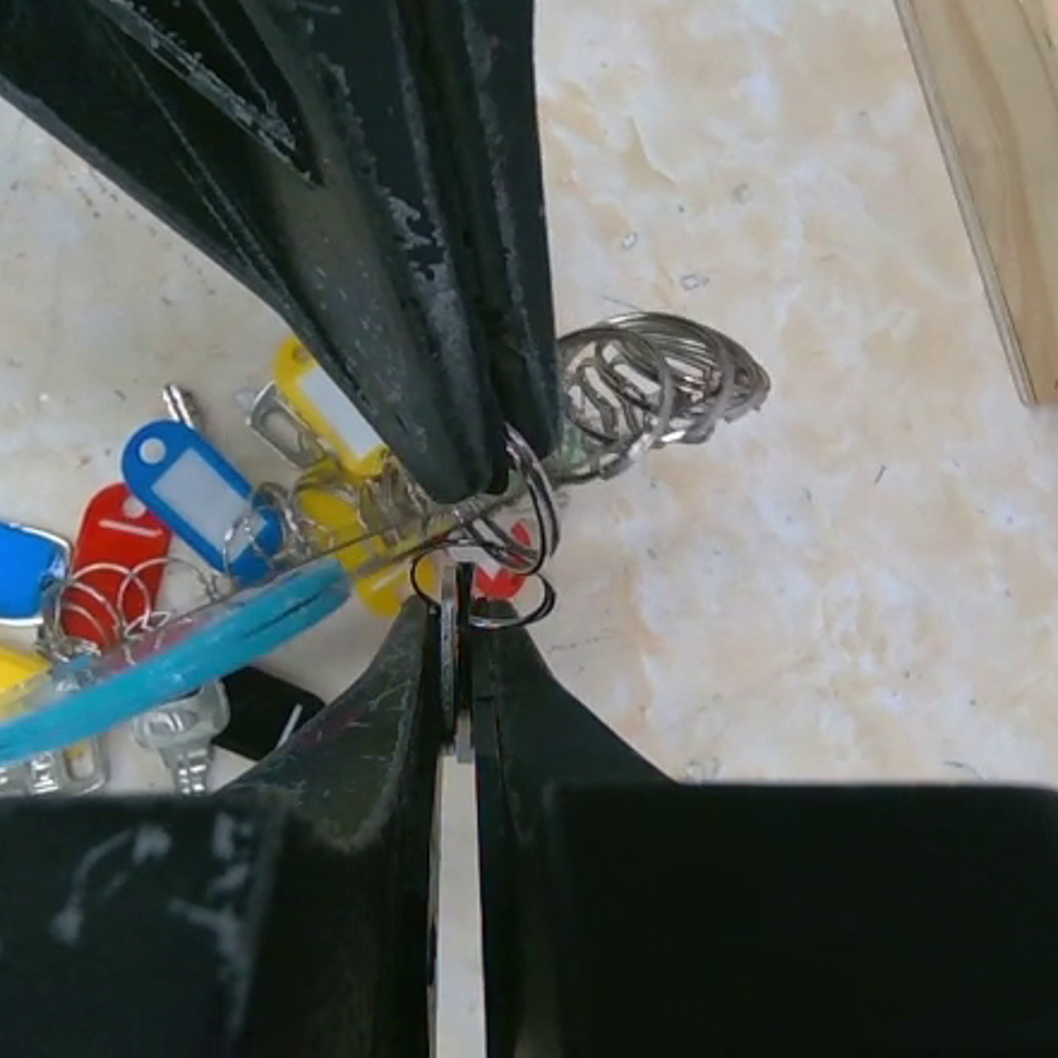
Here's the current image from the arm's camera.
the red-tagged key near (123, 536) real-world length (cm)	3.8
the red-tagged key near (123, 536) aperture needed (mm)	22
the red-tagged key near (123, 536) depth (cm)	24.1
